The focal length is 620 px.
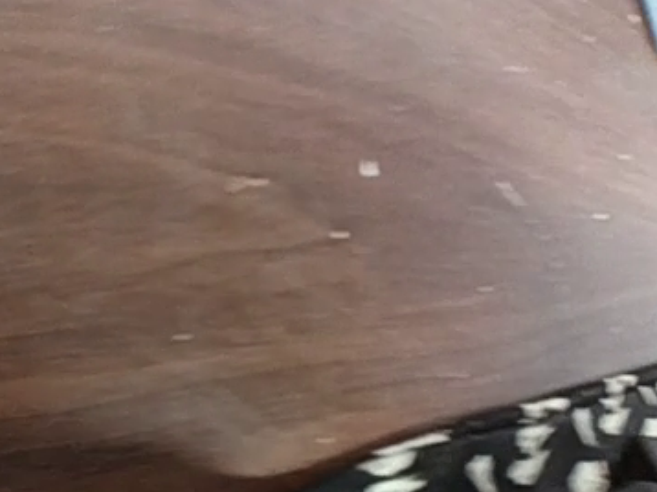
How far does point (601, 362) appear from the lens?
21.3cm

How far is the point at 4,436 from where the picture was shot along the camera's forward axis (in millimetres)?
95

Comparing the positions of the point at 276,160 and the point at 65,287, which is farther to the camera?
the point at 276,160

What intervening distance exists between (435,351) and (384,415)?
2.5cm

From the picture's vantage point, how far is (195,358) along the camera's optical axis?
0.120 metres

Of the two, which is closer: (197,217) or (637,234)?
(197,217)

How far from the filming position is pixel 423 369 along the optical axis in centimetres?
15.6

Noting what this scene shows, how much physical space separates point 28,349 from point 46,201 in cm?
2.8

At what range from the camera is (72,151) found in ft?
0.371

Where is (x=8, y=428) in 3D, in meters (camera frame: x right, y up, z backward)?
(-0.057, -0.031, -0.095)

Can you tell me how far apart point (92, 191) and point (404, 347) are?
85mm

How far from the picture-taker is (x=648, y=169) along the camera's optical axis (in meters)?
0.274

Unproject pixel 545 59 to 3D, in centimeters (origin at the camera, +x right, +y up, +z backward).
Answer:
(8.6, 7.6, -23.1)

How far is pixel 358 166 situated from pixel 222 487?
8.5cm

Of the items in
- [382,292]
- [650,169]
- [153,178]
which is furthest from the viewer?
[650,169]

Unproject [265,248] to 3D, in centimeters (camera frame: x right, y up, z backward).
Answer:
(-1.4, -0.1, -13.5)

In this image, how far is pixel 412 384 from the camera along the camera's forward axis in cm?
15.3

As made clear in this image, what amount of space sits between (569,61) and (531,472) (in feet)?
0.567

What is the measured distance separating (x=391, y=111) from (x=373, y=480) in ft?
0.320

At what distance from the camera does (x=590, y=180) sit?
0.759ft

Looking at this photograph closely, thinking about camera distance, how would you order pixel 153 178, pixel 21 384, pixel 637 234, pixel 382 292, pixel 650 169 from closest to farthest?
pixel 21 384, pixel 153 178, pixel 382 292, pixel 637 234, pixel 650 169

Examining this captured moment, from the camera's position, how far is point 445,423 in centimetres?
15.8

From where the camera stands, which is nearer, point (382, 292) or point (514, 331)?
point (382, 292)
